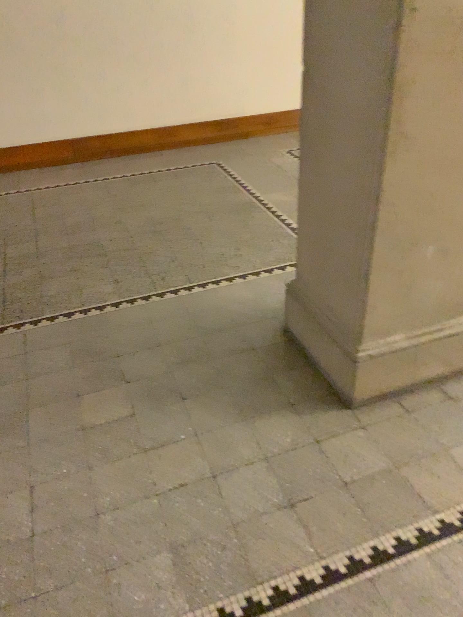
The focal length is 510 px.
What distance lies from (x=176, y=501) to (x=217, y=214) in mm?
2402

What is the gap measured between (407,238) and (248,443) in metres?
0.92

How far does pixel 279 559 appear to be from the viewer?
4.92ft

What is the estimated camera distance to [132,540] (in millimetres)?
1571

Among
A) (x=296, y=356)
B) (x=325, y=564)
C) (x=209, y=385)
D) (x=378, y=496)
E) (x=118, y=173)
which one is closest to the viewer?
(x=325, y=564)

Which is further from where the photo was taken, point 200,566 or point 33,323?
point 33,323

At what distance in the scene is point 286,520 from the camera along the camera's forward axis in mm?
1607

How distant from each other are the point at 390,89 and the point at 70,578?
166cm

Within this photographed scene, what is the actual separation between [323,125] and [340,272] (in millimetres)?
541

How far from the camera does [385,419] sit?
6.41 feet

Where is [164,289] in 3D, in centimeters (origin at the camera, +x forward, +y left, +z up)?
(284, 37, 7)

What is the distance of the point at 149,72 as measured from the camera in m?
4.77

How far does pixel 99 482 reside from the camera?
176cm

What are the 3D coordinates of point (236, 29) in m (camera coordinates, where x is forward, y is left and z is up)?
(4.91, -0.06, 2.62)

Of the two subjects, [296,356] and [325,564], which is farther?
[296,356]

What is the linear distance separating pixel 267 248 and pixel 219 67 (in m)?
2.64

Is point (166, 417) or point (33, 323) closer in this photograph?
point (166, 417)

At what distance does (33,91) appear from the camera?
14.9 ft

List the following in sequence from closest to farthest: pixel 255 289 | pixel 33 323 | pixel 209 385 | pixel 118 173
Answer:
pixel 209 385
pixel 33 323
pixel 255 289
pixel 118 173

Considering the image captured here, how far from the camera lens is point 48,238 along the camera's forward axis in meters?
3.49

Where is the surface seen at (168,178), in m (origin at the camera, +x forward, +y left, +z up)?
(4.39, 0.53, 1.06)

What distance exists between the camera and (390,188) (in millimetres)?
1545

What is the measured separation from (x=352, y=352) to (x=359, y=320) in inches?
6.0
